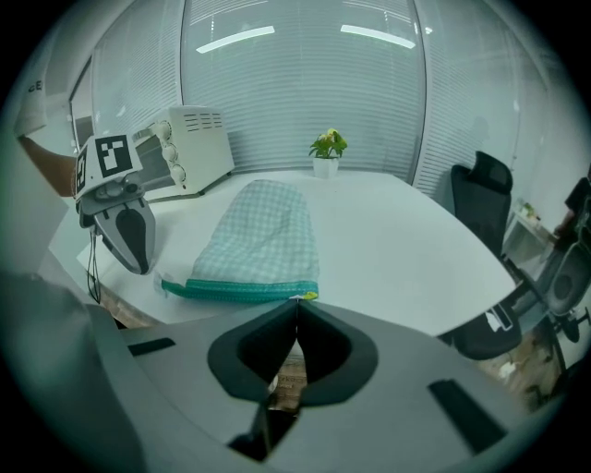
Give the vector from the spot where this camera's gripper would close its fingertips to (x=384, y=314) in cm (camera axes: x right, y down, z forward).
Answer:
(8.9, 2.1, 0.2)

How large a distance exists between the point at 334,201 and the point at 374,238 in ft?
0.432

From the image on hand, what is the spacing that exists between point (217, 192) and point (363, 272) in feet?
1.444

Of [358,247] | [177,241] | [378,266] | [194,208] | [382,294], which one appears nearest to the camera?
[382,294]

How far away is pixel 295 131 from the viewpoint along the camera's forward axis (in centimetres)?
47.9

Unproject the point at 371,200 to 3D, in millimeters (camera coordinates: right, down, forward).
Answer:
(176, -84, 302)

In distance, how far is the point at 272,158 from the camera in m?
0.545

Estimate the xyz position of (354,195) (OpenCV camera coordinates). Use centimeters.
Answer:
(14.0, -9.8, 32.1)

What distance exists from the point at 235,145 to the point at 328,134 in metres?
0.400

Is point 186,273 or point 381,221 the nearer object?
point 186,273

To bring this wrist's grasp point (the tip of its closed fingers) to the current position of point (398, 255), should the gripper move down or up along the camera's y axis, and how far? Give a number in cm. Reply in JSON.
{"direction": "up", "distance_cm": 2.6}

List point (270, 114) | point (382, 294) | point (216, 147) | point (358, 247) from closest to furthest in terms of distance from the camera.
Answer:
point (382, 294)
point (358, 247)
point (216, 147)
point (270, 114)

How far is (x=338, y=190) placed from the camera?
0.348m

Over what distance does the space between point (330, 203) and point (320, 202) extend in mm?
20

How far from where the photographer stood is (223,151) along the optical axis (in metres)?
0.440

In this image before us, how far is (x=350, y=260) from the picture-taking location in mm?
166

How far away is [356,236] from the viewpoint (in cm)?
20.0

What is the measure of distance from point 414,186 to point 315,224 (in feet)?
2.171

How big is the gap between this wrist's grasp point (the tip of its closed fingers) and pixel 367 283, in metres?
0.089

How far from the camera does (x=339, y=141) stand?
1.191ft

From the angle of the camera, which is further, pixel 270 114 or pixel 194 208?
pixel 270 114

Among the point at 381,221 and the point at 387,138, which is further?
the point at 387,138

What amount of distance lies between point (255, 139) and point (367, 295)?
25.10 inches

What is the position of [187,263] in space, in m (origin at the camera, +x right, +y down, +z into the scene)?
(-0.158, 0.041, 0.170)

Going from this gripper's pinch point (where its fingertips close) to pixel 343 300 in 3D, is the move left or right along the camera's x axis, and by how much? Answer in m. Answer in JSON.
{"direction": "right", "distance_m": 0.053}

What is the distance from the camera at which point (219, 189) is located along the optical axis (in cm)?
40.9

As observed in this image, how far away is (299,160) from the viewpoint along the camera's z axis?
54.6cm
